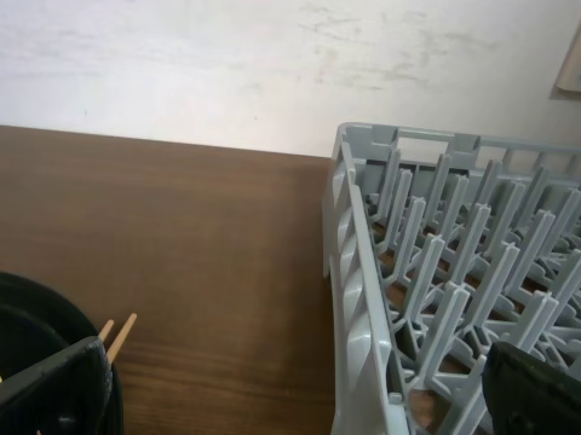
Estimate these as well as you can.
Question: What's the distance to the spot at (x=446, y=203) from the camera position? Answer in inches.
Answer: It's about 17.5 in away.

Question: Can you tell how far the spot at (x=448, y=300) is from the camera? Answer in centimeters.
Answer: 23.8 cm.

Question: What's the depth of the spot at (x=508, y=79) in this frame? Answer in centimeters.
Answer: Approximately 54.0 cm.

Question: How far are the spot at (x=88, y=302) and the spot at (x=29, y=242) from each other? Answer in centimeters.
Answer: It's about 11.8 cm.

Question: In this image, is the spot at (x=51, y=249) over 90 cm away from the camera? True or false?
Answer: false

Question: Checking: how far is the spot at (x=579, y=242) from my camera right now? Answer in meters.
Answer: About 0.428 m from the camera.

